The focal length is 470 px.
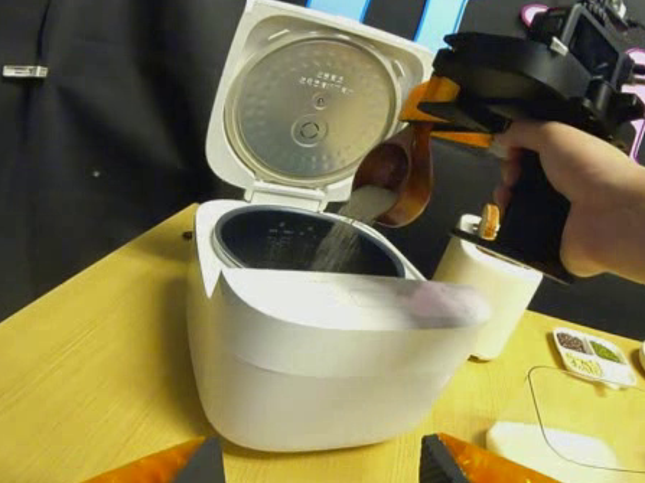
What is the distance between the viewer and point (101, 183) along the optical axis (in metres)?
0.895

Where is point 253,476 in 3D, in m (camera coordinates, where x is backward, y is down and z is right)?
(-0.332, 0.220, -0.056)

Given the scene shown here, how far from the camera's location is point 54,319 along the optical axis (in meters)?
0.449

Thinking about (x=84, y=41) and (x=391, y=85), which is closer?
(x=391, y=85)

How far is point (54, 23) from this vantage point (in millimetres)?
731

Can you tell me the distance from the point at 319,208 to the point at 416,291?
0.255 m

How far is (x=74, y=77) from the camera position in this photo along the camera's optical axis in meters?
0.800

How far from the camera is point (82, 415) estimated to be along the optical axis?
0.337 metres

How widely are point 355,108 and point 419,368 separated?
331mm

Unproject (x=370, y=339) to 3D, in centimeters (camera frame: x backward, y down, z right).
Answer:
(-31.2, 7.7, 3.3)

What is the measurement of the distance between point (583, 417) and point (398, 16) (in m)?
0.800

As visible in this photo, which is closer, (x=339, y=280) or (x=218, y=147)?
(x=339, y=280)

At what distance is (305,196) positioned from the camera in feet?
1.860

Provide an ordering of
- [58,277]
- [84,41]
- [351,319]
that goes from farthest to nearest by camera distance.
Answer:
[58,277] → [84,41] → [351,319]

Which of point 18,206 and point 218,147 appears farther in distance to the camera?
point 18,206

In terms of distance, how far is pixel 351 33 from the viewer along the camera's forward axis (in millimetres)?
435

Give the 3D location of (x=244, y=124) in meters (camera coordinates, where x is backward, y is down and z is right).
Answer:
(-0.489, -0.146, -0.086)

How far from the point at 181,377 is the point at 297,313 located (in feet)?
0.687

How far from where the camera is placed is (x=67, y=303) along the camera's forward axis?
48.4cm

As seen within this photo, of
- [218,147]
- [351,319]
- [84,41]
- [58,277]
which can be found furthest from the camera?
[58,277]

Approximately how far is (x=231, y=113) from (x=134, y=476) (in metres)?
0.433

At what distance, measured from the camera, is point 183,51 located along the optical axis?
78.6cm

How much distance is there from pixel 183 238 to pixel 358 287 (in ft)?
1.592
